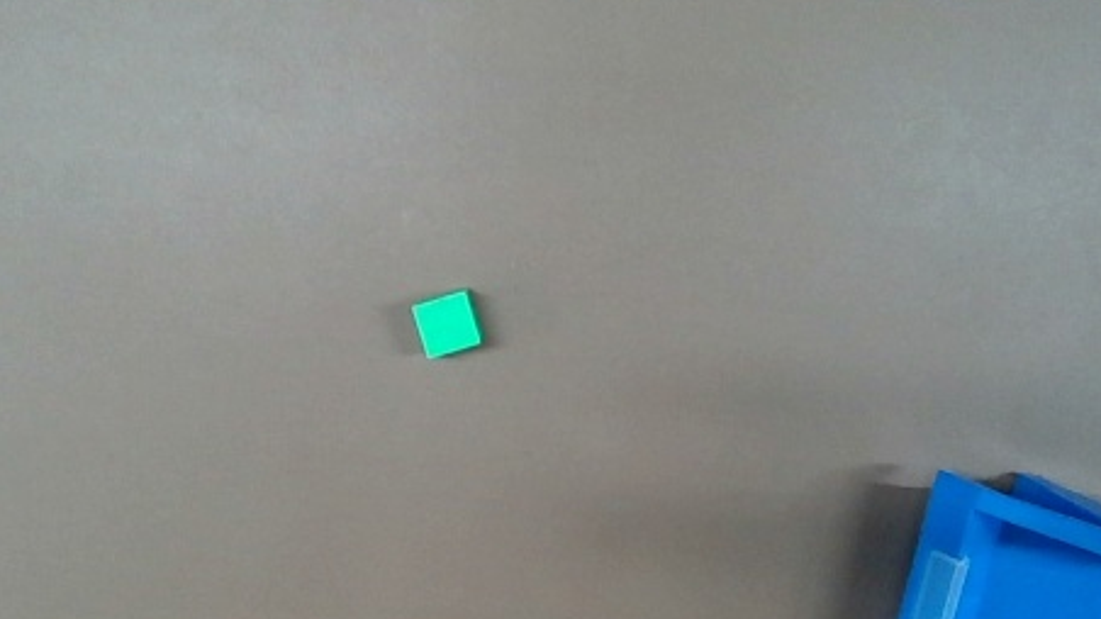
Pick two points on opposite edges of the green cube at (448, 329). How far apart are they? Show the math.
Physical size ≈ 3.6 cm
Edges: (439, 296), (455, 352)
Size in the image = √((455 − 439)² + (352 − 296)²) = 58 px
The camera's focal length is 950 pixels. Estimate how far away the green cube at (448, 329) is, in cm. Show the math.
Depth = focal length × physical size ÷ size in the image = 950 × 3.6 ÷ 58 = 59.0 cm
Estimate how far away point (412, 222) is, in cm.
61.0
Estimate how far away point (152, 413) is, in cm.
64.0
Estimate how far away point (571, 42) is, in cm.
58.5
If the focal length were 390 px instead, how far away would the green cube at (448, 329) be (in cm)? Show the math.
Depth = focal length × physical size ÷ size in the image = 390 × 3.6 ÷ 58 = 24.2 cm
